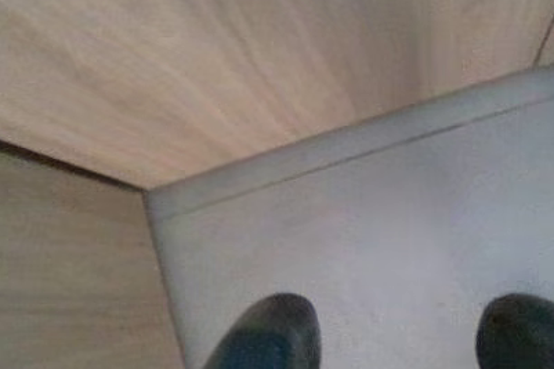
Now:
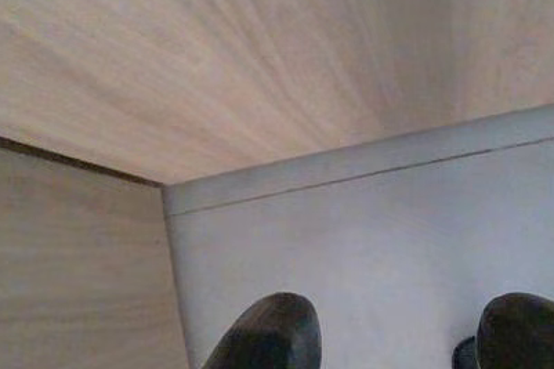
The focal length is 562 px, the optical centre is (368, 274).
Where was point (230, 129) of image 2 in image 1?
[205, 115]
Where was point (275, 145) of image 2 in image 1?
[251, 135]
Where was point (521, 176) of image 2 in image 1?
[493, 147]
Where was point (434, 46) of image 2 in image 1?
[393, 5]
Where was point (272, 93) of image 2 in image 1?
[243, 68]
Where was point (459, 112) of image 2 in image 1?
[426, 87]
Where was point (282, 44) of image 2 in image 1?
[247, 7]
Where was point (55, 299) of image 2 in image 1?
[45, 294]
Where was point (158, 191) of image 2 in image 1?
[140, 196]
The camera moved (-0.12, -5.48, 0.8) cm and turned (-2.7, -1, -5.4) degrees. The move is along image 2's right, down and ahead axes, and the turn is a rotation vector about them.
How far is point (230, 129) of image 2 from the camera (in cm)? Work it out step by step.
Match in image 1: (205, 115)
Lens distortion: small
Corrected for the turn = (205, 115) rotated by (2.7, 1, 5.4) degrees = (230, 72)
Shift in y = 72 - 129 = -57 px
Pixels from centre = 72 - 274 = -202 px
Depth = (focal length * move down - pixels from centre * move ahead) / shift = (562 * (-5.48) - (-202) * 0.8) / (-57) = (-3079.76 - (-161.6)) / (-57) = -2918.16 / (-57) = 51.2 cm
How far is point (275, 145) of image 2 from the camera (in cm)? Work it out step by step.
Match in image 1: (251, 135)
Lens distortion: small
Corrected for the turn = (251, 135) rotated by (2.7, 1, 5.4) degrees = (275, 97)
Shift in y = 97 - 145 = -48 px
Pixels from centre = 97 - 274 = -177 px
Depth = (focal length * move down - pixels from centre * move ahead) / shift = (562 * (-5.48) - (-177) * 0.8) / (-48) = (-3079.76 - (-141.6)) / (-48) = -2938.16 / (-48) = 61.2 cm
